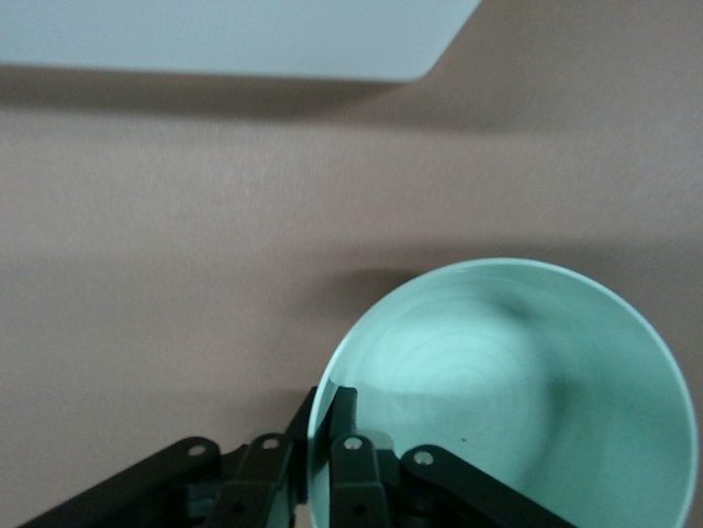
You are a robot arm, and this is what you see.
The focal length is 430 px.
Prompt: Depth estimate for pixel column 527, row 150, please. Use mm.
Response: 163

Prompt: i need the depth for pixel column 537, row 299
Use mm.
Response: 160

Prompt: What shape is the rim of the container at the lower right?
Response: The rim is round.

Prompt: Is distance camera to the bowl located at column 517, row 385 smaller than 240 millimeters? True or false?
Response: True

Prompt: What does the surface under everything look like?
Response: Plain, smooth and beige-brown

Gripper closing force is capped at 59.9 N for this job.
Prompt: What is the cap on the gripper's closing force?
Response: 59.9 N

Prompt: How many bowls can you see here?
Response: There is one bowl.

